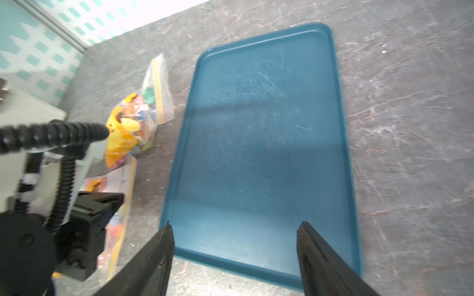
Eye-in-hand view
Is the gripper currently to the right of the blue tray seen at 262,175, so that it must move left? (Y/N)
N
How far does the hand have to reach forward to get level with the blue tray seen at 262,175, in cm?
14.0cm
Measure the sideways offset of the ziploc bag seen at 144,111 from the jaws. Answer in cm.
17.7cm left
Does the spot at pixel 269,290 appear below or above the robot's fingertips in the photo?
below
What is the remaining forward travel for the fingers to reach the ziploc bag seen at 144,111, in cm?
25.1cm
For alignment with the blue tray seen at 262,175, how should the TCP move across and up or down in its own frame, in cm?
4.2cm right, 6.3cm down
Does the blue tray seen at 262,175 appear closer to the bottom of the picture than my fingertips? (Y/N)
N
